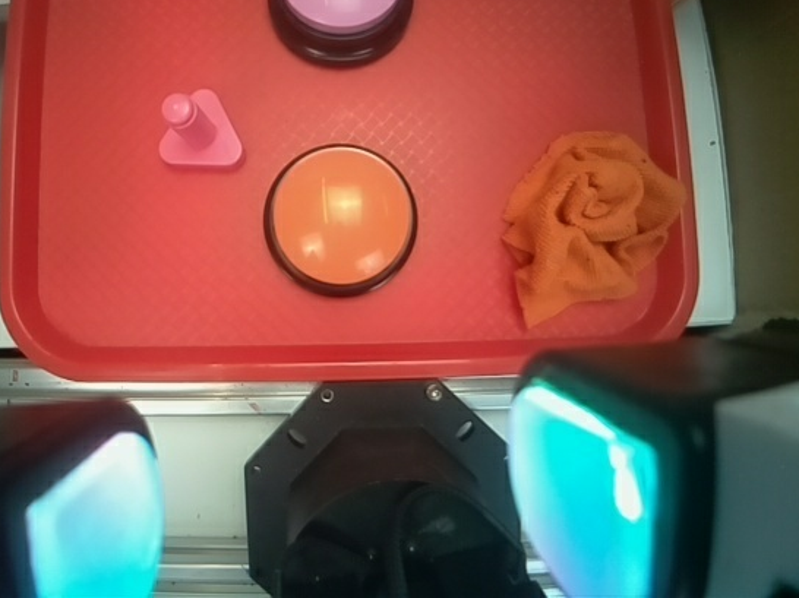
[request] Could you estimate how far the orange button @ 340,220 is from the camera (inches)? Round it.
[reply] 10 inches
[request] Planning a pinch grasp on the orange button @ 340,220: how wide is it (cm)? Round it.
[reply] 8 centimetres
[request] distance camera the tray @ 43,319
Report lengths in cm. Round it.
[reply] 27 centimetres
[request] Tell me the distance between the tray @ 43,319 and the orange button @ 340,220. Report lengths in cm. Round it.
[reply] 18 centimetres
